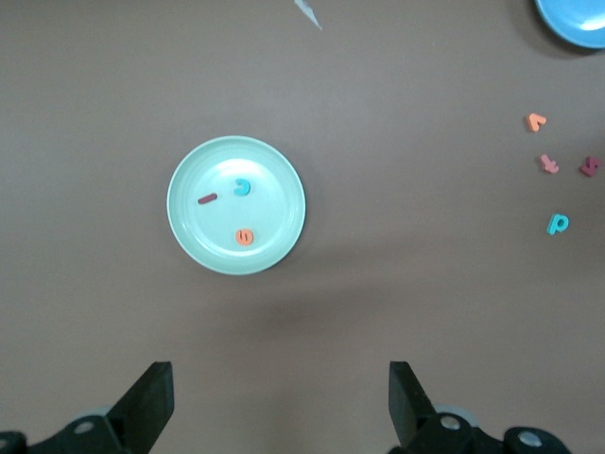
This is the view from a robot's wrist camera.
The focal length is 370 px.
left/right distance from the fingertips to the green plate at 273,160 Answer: left: 3.6cm
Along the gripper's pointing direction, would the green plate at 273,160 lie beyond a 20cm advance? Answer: yes
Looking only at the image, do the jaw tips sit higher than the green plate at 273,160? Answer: no
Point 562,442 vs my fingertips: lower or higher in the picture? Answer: lower
